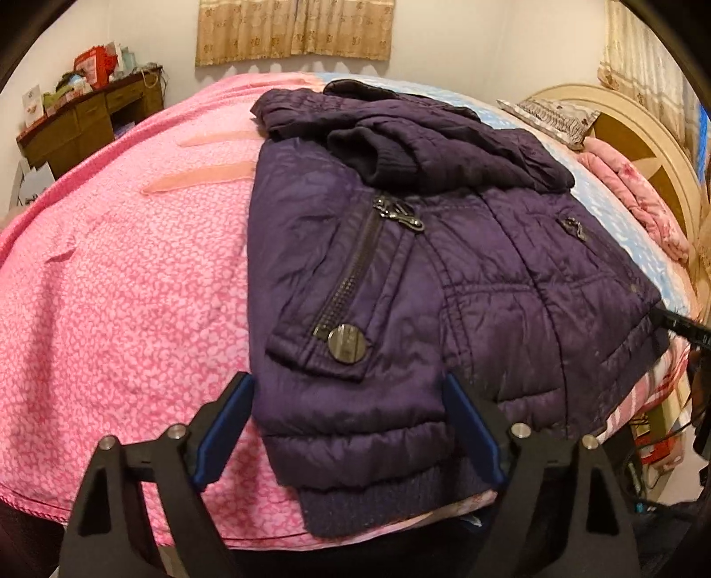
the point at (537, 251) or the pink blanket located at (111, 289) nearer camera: pink blanket located at (111, 289)
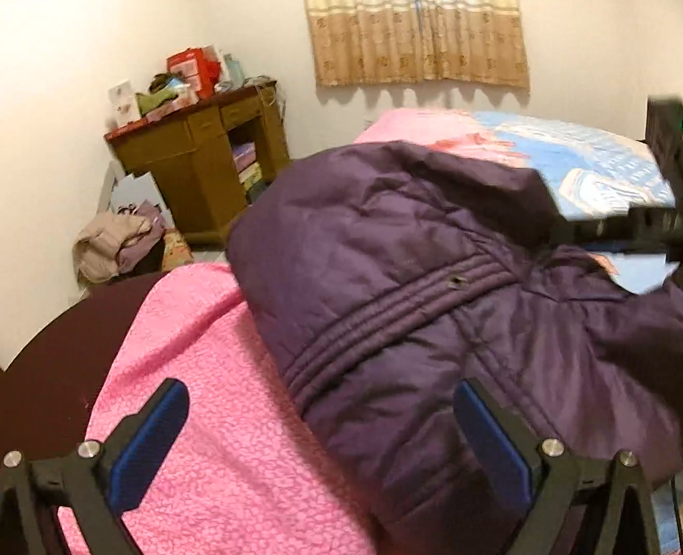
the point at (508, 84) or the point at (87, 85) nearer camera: point at (87, 85)
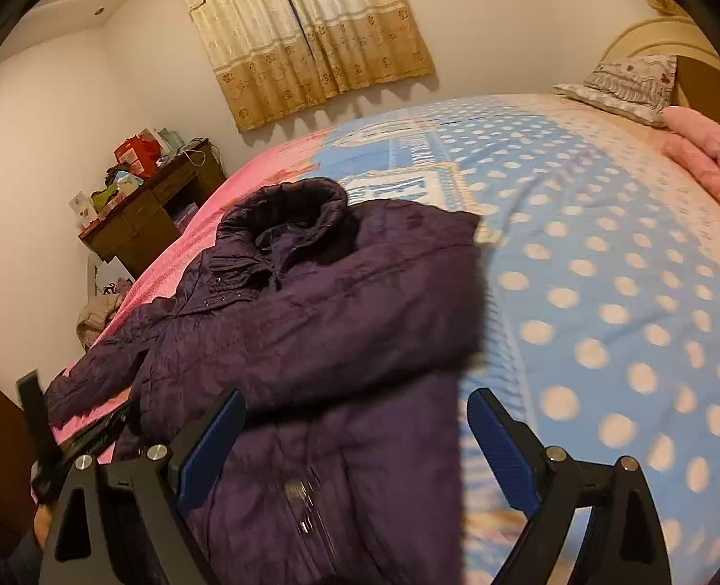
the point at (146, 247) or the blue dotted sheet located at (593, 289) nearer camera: blue dotted sheet located at (593, 289)
